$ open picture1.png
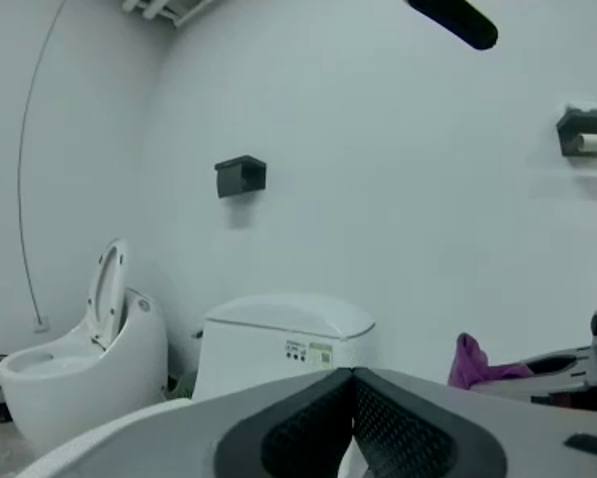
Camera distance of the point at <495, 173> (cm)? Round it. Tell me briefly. About 51 centimetres.
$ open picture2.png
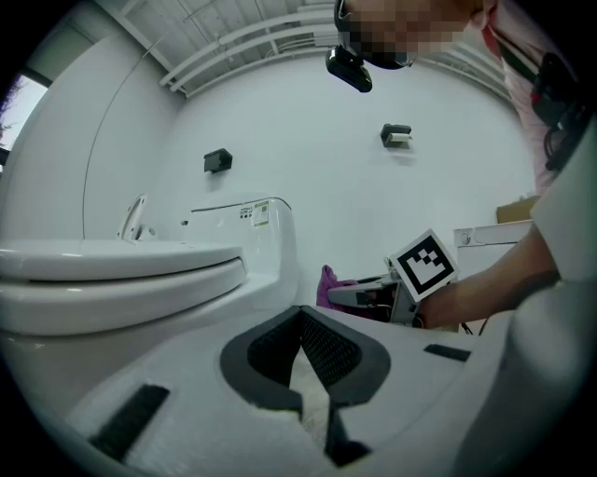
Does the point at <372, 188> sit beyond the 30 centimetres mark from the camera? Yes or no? yes
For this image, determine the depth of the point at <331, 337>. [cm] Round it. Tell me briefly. I'd estimate 7 centimetres.
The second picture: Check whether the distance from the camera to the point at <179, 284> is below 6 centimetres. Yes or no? no
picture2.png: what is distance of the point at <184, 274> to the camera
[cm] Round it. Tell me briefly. 11 centimetres from the camera.
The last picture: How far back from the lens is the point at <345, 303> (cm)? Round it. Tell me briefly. Looks like 21 centimetres.
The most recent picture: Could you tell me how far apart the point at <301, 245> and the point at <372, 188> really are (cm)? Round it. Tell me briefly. About 47 centimetres, straight-line.
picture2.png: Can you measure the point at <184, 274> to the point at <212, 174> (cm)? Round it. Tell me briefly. Straight line: 104 centimetres.
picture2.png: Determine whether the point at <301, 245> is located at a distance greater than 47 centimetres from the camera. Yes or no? yes
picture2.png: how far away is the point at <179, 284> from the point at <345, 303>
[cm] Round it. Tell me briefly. Best guess: 22 centimetres.
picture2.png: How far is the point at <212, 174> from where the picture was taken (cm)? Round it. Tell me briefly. Roughly 87 centimetres from the viewpoint.
